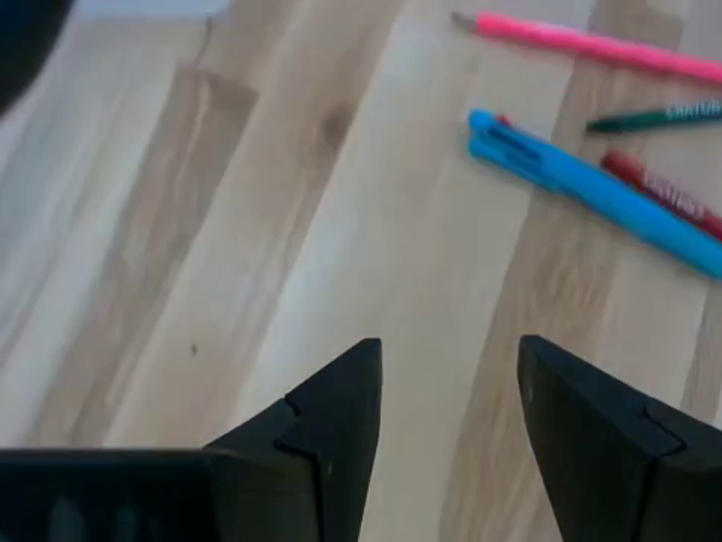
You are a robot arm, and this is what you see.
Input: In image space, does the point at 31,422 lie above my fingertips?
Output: No
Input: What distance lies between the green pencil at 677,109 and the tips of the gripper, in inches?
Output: Approximately 7.5 in
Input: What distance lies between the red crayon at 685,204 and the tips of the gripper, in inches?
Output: Approximately 6.6 in
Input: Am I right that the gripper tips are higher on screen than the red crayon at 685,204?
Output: No
